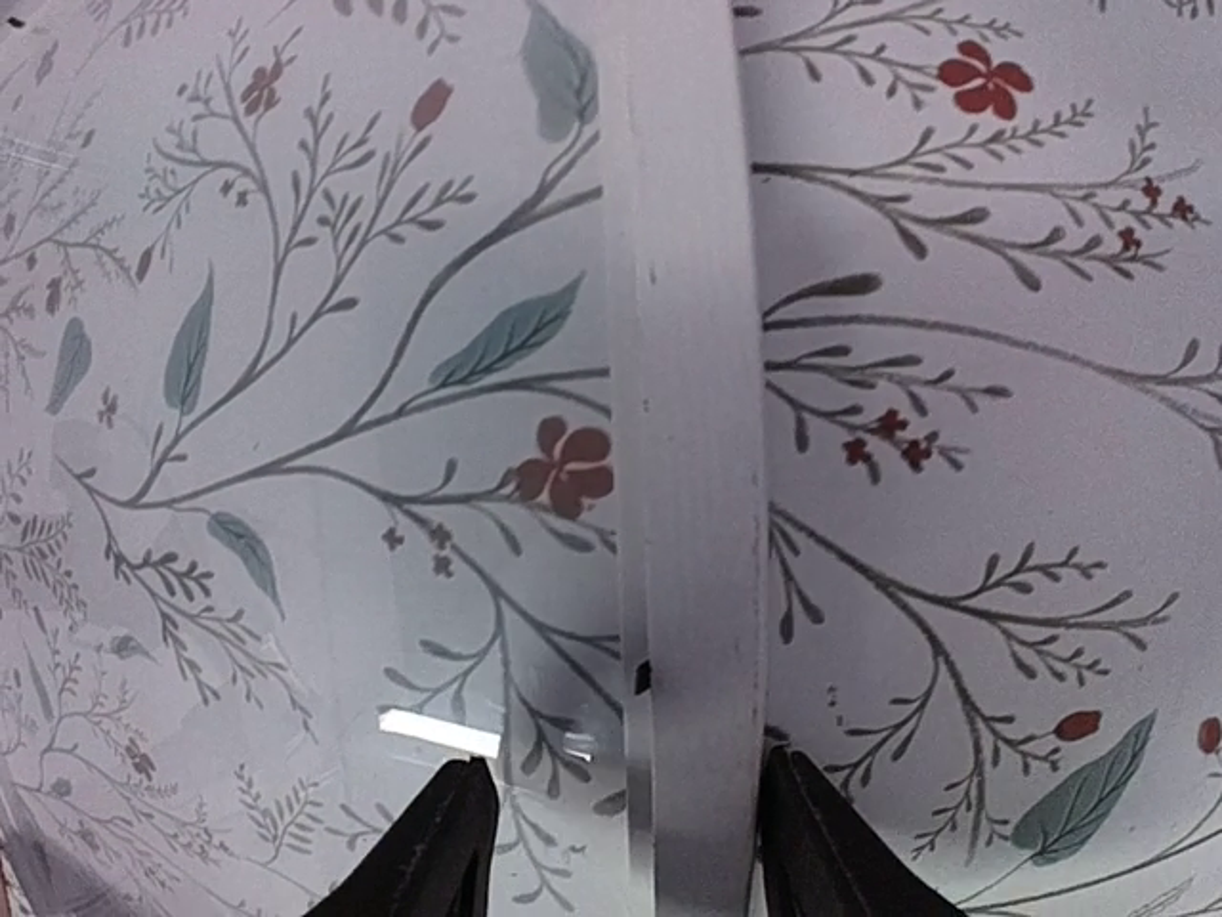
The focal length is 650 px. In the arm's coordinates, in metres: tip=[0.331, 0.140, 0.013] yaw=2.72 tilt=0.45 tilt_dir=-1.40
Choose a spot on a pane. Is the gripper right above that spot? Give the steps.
Pane: pixel (308, 482)
Where the gripper would land: (634, 766)
Offset right in the picture ≈ -0.062 m
Offset up in the picture ≈ 0.047 m
Picture right, in the arm's axes = (cos(yaw), sin(yaw)) = (cos(2.72), sin(2.72)) = (-0.912, 0.409)
Picture up, in the arm's axes = (-sin(yaw), cos(yaw)) = (-0.409, -0.912)
Move = offset right × picture right + offset up × picture up = -0.062 × (-0.912, 0.409) + 0.047 × (-0.409, -0.912) = (0.037, -0.068) m
Target = tip + move = (0.331, 0.140) + (0.037, -0.068) = (0.368, 0.072) m
Distance to move = √(0.037² + (-0.068)²) = 0.077 m
Lined up (within 0.02 m)? 0.077 ≥ 0.02, so no
